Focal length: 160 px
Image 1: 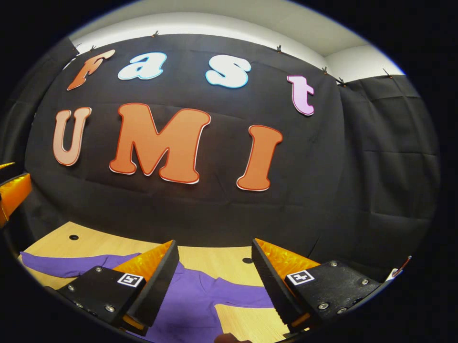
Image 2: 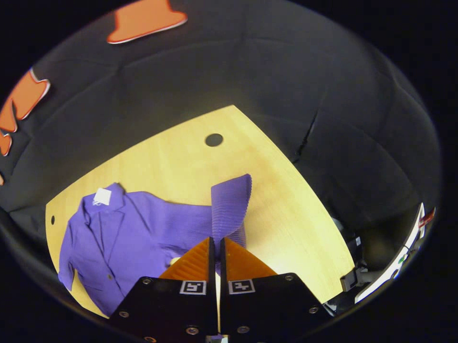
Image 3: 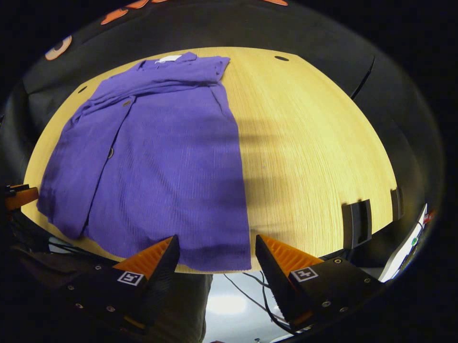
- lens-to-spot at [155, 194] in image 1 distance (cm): 53.7
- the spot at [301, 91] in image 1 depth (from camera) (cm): 63.1
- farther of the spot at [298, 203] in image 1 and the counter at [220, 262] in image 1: spot at [298, 203] in image 1
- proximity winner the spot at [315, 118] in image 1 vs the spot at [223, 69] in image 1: spot at [223, 69] in image 1
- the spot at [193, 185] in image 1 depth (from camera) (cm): 56.3
